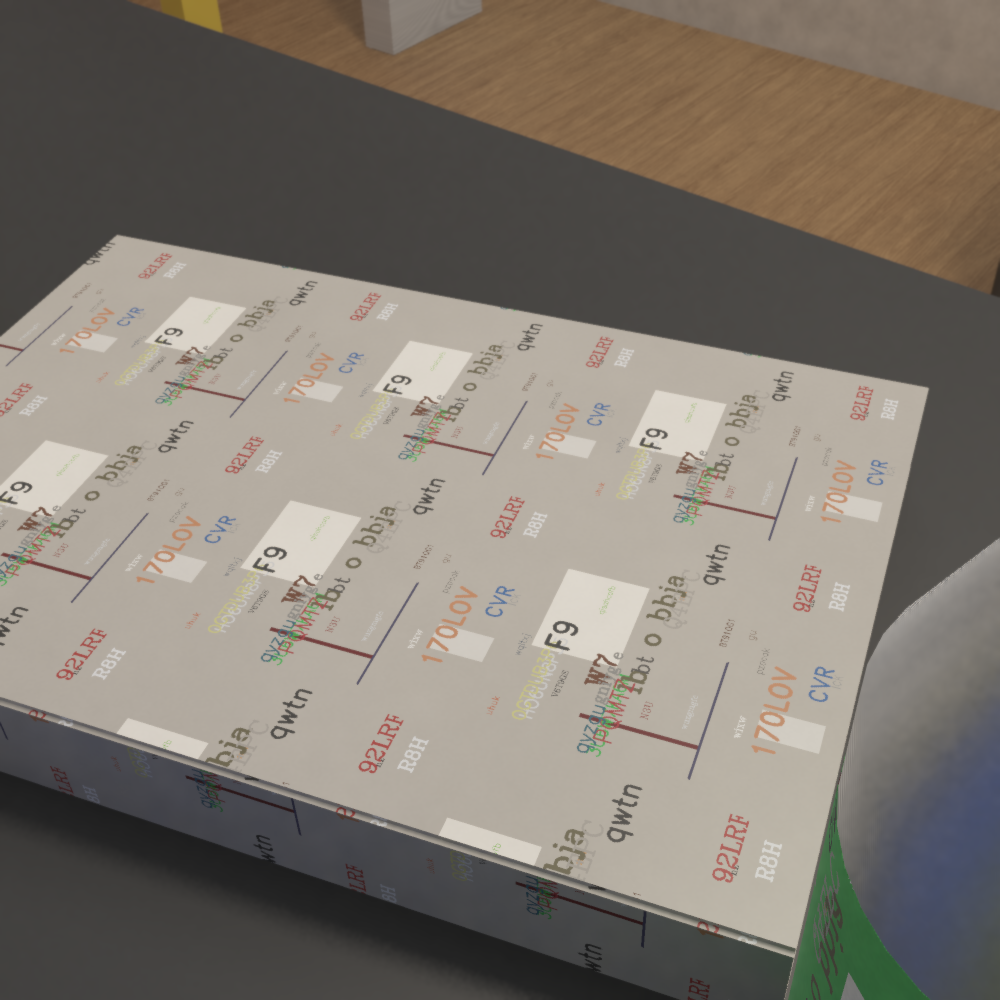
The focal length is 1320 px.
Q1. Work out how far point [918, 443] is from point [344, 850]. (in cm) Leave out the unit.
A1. 18

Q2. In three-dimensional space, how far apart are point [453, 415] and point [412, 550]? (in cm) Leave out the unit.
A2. 4

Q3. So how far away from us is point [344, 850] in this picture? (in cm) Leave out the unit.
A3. 23

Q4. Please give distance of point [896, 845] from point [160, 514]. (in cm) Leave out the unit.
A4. 19

